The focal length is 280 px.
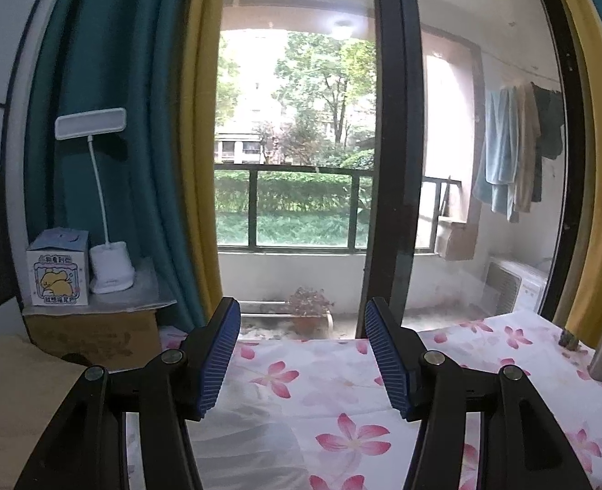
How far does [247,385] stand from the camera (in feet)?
1.451

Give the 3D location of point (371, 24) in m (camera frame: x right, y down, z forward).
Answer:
(0.184, -0.566, 0.545)

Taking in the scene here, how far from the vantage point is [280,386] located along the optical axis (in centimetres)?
45.0

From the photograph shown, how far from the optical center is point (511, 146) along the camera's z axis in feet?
3.720

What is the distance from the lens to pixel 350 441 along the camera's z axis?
334 mm

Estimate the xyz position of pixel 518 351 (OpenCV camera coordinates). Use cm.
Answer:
(51.1, 26.1, 48.1)

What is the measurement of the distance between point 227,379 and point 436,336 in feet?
1.594

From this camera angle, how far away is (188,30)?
316mm

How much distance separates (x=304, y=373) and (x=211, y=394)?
46.0 centimetres

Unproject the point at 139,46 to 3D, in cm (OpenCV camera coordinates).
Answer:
(-26.3, -31.4, 31.1)

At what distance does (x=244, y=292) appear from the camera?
1.918 meters

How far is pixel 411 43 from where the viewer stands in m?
0.492

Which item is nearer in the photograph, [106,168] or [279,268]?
[106,168]

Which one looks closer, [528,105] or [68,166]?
[68,166]

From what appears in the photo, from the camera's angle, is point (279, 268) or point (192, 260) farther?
point (279, 268)

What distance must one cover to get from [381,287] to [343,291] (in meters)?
1.362

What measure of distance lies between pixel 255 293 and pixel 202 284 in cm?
146.0

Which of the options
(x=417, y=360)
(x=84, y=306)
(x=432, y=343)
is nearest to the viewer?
(x=417, y=360)

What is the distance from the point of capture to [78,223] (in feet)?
1.514

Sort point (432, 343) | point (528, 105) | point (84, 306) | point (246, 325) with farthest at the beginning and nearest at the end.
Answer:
point (246, 325) > point (528, 105) > point (432, 343) > point (84, 306)

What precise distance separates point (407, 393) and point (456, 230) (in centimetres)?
224.4

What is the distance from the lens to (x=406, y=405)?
0.219ft

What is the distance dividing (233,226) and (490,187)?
67.17 inches
